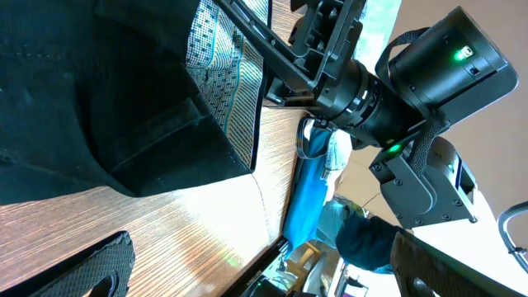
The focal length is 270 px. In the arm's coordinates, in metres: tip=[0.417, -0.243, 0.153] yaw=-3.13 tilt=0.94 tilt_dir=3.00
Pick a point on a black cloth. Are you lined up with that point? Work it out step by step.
Black cloth: pixel (109, 124)
Going straight down, the gripper lands at: (67, 118)
Error right in the picture ≈ 0.023 m
Error up in the picture ≈ -0.013 m
Picture right, in the arm's axes = (cos(yaw), sin(yaw)) = (cos(-3.13), sin(-3.13)) = (-1.000, -0.012)
Picture up, in the arm's axes = (-sin(yaw), cos(yaw)) = (0.012, -1.000)
Move = error right * picture right + error up * picture up = 0.023 * (-1.000, -0.012) + (-0.013) * (0.012, -1.000) = (-0.023, 0.013) m
Goal = tip + move = (0.417, -0.243) + (-0.023, 0.013) = (0.394, -0.230) m
Distance to move = sqrt((-0.023)^2 + 0.013^2) = 0.026 m
Lined up (within 0.02 m)? 0.026 >= 0.02, so no
